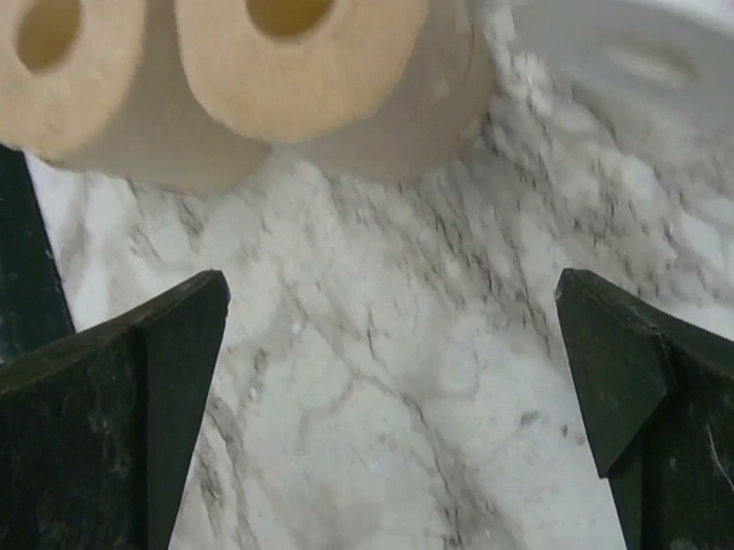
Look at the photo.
The sideways correction needed to align the end effector with the tan roll at <77, 83> is 13.5 centimetres left.
To be level with the tan roll at <77, 83>, the gripper must still advance 11.2 centimetres.
